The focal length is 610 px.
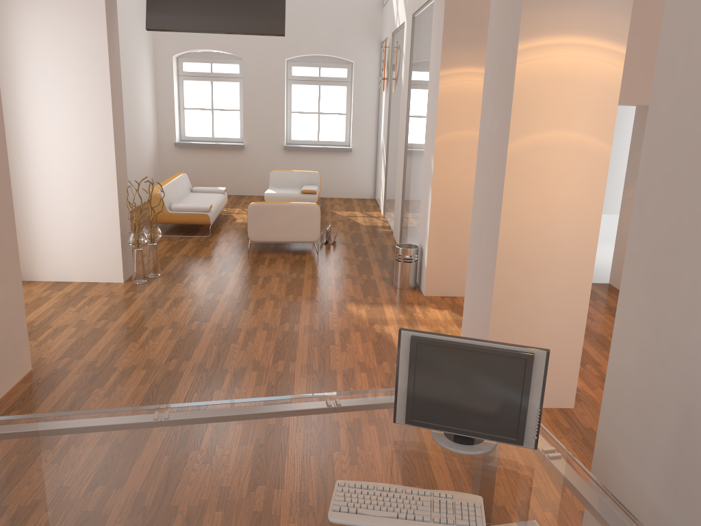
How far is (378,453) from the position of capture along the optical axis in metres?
2.16

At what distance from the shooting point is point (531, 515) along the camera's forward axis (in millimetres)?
1862

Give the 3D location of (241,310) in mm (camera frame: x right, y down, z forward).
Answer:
(-1025, 446, 5696)

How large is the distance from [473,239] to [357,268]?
301 centimetres

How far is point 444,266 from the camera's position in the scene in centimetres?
624

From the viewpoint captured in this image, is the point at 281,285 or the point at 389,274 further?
the point at 389,274

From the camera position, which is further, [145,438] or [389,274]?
[389,274]

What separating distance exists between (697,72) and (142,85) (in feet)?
34.0

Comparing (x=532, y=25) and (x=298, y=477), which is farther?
(x=532, y=25)

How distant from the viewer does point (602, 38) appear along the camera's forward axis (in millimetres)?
3465

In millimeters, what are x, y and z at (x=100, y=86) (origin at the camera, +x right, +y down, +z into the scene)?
(-2418, -1703, 5867)

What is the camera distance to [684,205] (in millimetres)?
1849

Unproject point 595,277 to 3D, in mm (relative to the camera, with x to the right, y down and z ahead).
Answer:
(4218, 241, 10435)

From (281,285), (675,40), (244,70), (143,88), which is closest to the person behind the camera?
(675,40)

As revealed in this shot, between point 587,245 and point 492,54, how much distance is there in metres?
1.38

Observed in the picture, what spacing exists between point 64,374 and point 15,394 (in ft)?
1.16

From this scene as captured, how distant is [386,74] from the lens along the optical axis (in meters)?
10.5

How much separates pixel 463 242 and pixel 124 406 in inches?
143

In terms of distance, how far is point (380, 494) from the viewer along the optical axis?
1892 millimetres

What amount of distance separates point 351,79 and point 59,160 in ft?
23.4

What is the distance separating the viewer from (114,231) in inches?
246

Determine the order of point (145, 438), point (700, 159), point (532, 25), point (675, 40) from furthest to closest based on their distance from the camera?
point (532, 25), point (145, 438), point (675, 40), point (700, 159)

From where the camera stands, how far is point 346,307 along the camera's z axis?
19.3ft
